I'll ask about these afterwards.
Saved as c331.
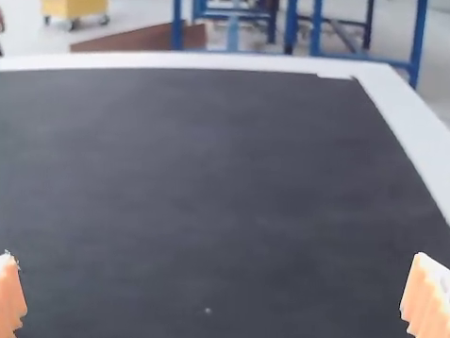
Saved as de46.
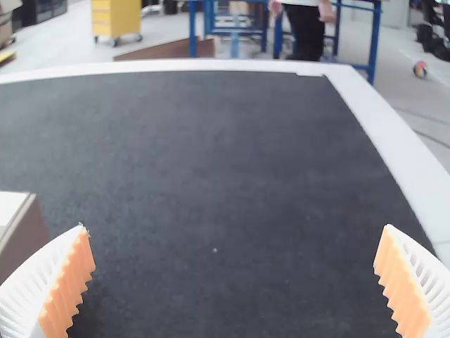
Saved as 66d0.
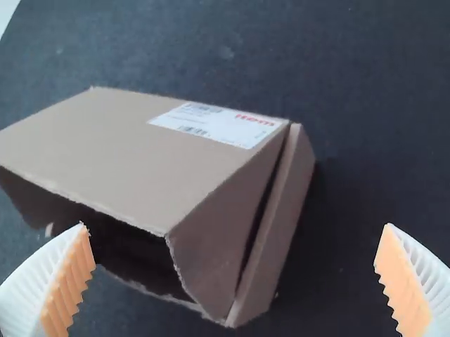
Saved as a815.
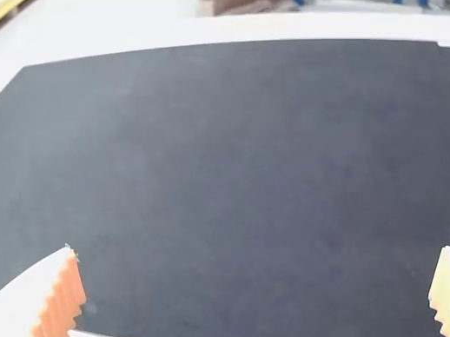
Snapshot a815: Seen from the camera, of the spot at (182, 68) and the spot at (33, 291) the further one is the spot at (182, 68).
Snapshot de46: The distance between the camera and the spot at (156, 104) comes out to 73.2cm.
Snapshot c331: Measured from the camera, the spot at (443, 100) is 335.7cm away.
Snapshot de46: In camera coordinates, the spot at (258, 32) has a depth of 404.6cm.
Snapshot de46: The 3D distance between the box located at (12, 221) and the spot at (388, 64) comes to 477.7cm.
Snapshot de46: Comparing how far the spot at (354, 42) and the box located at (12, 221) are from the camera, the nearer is the box located at (12, 221).
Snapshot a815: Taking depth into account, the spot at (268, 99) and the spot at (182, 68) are 21.1cm apart.
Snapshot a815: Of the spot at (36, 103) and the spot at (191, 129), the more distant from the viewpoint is the spot at (36, 103).
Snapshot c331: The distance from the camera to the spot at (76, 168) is 58.7cm.
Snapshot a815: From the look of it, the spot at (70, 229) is 58.1cm from the camera.
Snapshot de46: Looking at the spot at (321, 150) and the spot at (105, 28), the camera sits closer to the spot at (321, 150).
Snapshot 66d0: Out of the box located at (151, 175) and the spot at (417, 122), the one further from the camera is the spot at (417, 122).
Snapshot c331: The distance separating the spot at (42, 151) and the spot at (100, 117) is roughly 12.7cm.
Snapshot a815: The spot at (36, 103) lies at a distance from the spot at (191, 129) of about 37.7cm.
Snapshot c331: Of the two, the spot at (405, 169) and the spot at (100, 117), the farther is the spot at (100, 117).
